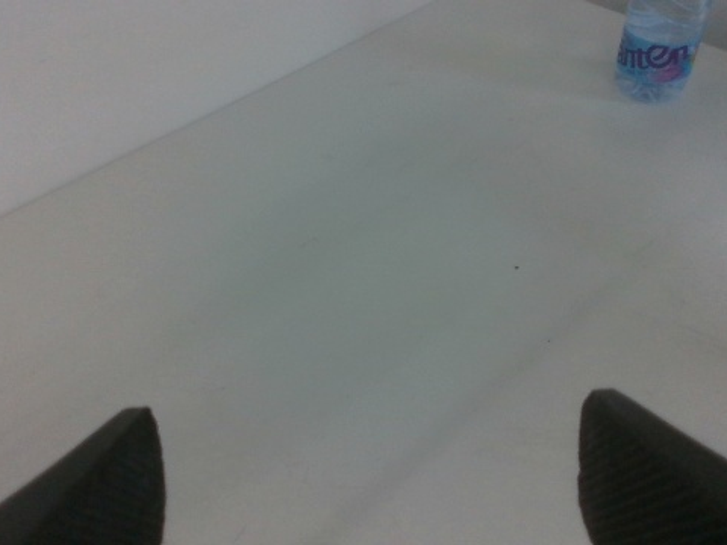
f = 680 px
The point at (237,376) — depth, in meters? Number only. 0.443
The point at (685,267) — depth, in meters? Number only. 0.471
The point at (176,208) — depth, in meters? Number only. 0.566
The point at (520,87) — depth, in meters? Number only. 0.646
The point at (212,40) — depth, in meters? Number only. 0.616
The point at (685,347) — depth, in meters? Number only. 0.426
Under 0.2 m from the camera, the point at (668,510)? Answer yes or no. yes
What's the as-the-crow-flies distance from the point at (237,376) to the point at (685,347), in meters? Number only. 0.282
